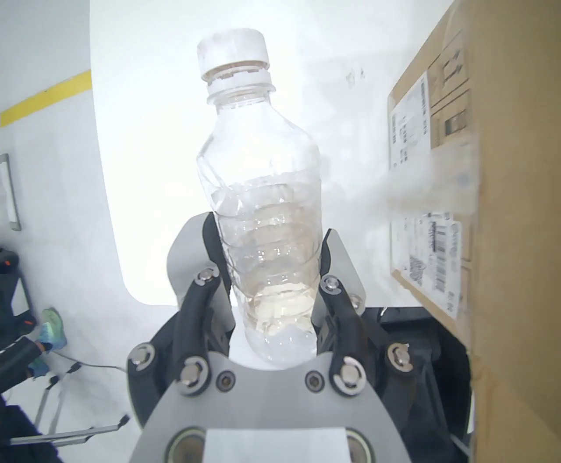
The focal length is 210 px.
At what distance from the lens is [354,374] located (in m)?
0.060

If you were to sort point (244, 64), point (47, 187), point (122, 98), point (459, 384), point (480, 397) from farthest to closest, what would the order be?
point (47, 187) → point (459, 384) → point (122, 98) → point (480, 397) → point (244, 64)

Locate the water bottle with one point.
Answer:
[264, 188]

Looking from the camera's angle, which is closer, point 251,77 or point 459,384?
point 251,77

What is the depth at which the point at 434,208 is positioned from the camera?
174mm

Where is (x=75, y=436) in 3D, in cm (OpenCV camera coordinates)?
(-105.0, 107.2, 95.2)

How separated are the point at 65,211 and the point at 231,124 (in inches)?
59.52

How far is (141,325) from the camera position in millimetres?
1105

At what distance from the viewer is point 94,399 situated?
1.265 m

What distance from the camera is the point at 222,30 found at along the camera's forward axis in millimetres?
276

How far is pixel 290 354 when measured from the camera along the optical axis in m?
0.132

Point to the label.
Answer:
(431,258)

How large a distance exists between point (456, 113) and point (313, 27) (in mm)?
235

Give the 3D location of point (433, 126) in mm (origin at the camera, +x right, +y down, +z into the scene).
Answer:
(131, -88, 163)

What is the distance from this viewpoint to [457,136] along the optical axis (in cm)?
13.7

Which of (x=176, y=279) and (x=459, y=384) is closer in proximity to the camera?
(x=176, y=279)

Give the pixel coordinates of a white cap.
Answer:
(232, 50)

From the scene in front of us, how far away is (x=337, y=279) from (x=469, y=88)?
146mm

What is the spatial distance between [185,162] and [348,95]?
24.9cm

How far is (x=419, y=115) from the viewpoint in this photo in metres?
0.181
